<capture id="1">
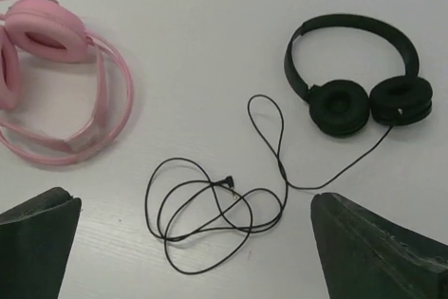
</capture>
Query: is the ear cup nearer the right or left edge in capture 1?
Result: right
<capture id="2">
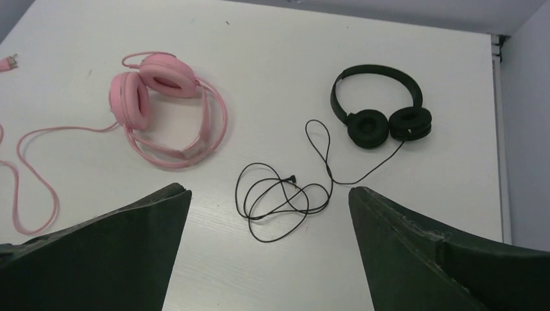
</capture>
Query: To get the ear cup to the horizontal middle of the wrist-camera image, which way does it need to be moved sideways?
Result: left
